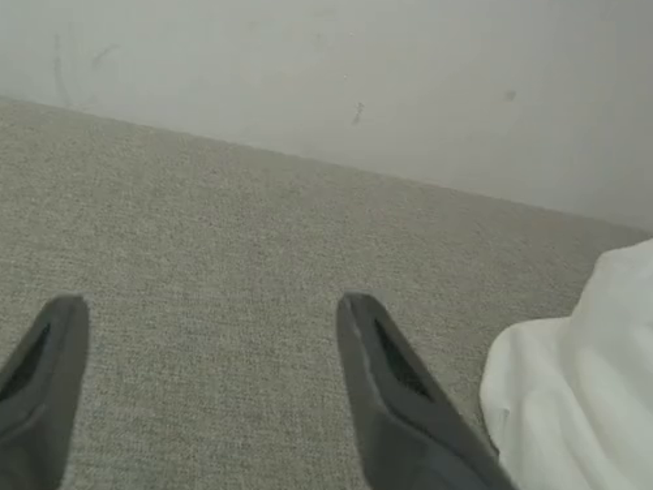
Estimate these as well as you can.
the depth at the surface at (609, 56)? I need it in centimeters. Looks like 56.9 centimeters.
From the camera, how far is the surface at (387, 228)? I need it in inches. It's 14.1 inches away.
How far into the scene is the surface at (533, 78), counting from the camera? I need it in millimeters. The surface at (533, 78) sits about 573 millimeters away.
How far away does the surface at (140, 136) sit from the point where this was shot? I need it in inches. I'd estimate 15.1 inches.
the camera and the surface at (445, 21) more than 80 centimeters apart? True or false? False.
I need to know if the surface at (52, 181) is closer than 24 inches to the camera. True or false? True.
